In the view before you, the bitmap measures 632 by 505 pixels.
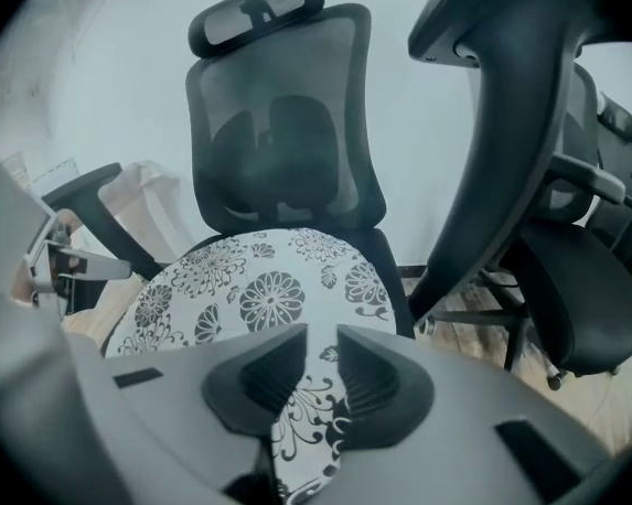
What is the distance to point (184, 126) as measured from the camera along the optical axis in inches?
17.39

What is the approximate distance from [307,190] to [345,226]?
0.385 feet

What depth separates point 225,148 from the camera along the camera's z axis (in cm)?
33.1

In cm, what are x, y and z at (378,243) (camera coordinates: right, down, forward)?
(12.2, -1.8, 31.0)

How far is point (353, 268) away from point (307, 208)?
0.717 feet

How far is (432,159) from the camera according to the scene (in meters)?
0.409

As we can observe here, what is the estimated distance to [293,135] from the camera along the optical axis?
292mm

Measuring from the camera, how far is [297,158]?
31.2cm

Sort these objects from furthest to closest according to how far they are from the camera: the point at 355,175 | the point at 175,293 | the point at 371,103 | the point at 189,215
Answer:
the point at 189,215
the point at 371,103
the point at 355,175
the point at 175,293

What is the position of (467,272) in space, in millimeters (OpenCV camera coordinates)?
(124, 18, 108)

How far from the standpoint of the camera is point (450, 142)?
0.364 meters

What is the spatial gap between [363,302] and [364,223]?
23.9 centimetres

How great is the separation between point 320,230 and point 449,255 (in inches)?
11.38

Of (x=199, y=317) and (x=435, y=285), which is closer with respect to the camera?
(x=435, y=285)

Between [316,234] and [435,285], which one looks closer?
[435,285]

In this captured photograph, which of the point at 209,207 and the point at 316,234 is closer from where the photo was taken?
the point at 316,234

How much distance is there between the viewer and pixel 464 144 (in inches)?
13.91

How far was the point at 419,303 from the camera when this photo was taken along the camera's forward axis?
20.2cm

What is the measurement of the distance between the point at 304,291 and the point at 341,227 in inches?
8.58

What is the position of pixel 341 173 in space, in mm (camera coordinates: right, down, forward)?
(49, -155, 306)

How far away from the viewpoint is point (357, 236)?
0.338 m

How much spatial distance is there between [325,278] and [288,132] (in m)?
0.298

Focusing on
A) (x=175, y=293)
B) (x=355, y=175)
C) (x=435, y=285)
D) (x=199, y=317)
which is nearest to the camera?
(x=435, y=285)
